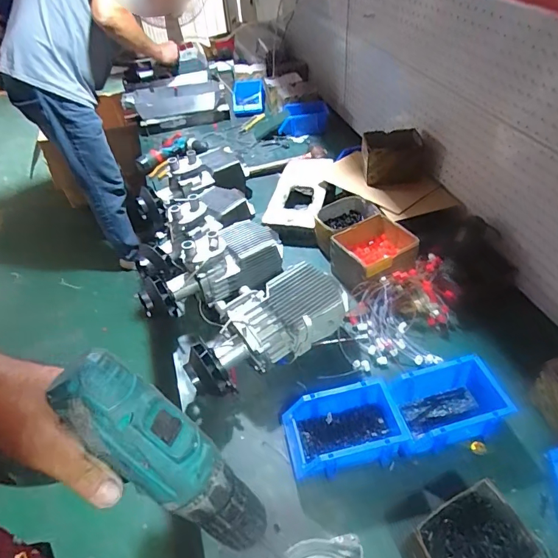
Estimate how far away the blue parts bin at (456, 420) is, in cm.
73.2
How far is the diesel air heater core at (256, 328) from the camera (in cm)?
84.9
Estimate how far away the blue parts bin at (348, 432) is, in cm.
71.8
